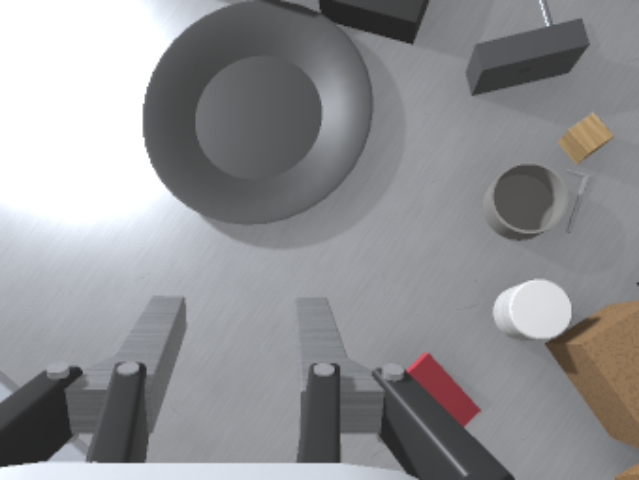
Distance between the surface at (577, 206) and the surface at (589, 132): 5.3 centimetres
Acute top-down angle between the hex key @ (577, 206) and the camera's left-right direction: 70 deg
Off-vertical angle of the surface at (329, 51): 69 deg
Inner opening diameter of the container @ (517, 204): 4.8 centimetres
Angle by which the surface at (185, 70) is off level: 21 deg
